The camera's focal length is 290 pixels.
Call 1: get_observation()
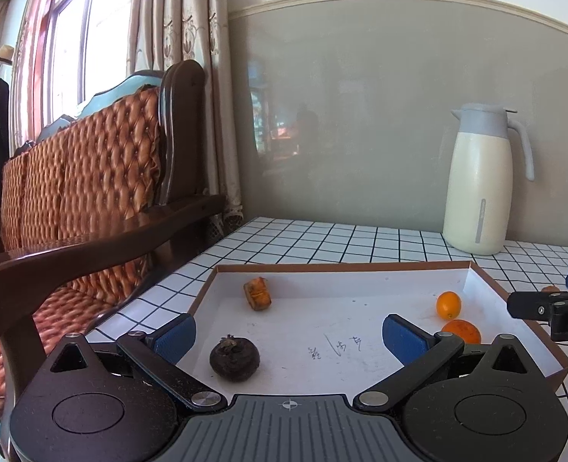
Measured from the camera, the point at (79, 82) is 995 millimetres away.
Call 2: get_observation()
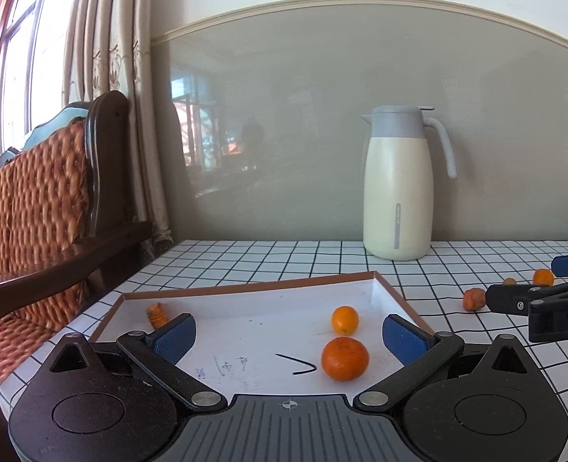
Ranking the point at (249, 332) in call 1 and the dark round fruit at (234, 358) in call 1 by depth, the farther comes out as the point at (249, 332) in call 1.
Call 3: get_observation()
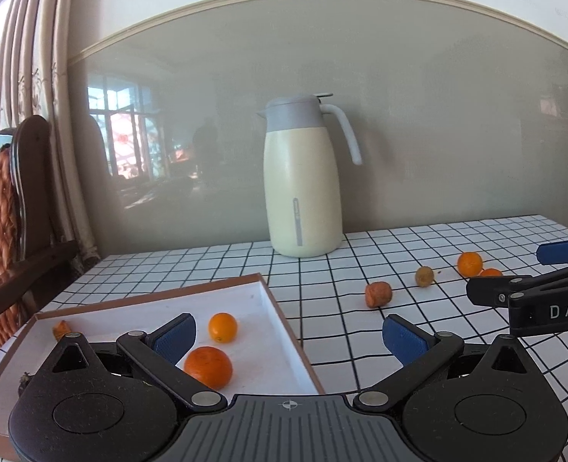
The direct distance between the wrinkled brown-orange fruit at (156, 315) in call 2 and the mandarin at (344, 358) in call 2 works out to 217 millimetres.
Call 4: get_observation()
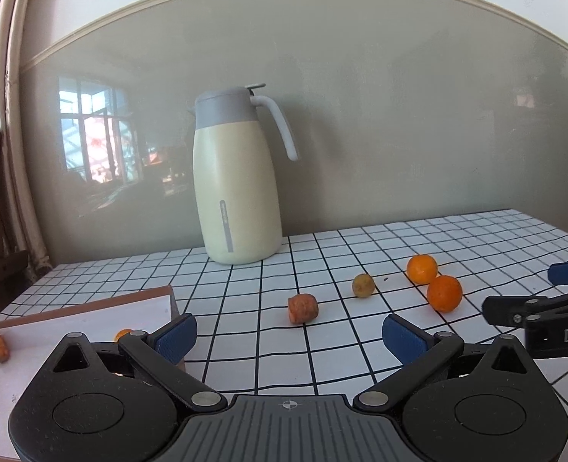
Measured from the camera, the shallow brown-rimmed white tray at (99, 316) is 265 millimetres away.
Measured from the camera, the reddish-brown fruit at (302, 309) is 271 millimetres away.
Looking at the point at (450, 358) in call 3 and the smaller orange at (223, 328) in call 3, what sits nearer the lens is the point at (450, 358) in call 3.
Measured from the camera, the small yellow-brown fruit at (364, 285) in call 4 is 302 millimetres away.
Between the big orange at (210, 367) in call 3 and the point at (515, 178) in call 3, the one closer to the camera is the big orange at (210, 367) in call 3.
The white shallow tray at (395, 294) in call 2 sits 296 millimetres from the camera.
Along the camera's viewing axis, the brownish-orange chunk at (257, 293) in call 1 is 309 millimetres out.
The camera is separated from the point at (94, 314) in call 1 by 568 millimetres.
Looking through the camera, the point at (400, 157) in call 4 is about 541 millimetres away.
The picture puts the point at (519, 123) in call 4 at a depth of 518 millimetres.
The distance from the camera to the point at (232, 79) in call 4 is 490 millimetres.
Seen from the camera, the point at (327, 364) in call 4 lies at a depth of 221 millimetres.
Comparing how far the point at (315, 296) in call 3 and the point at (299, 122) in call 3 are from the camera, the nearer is the point at (315, 296) in call 3.
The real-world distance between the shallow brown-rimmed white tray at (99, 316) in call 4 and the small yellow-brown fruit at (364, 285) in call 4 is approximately 302 millimetres.
